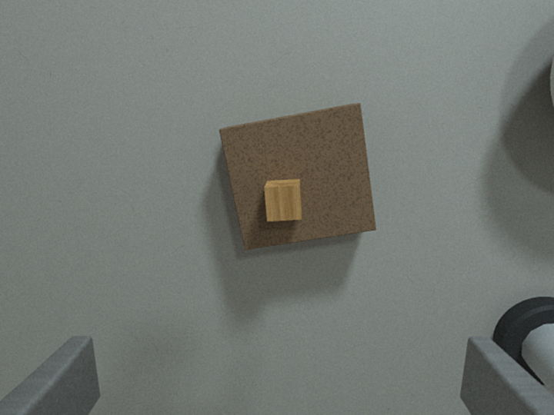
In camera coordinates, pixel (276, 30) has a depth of 33 cm.
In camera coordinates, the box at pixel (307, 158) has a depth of 32 cm.
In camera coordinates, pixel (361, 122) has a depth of 31 cm.
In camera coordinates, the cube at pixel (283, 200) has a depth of 30 cm.
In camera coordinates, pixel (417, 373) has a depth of 41 cm.
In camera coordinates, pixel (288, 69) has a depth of 34 cm.
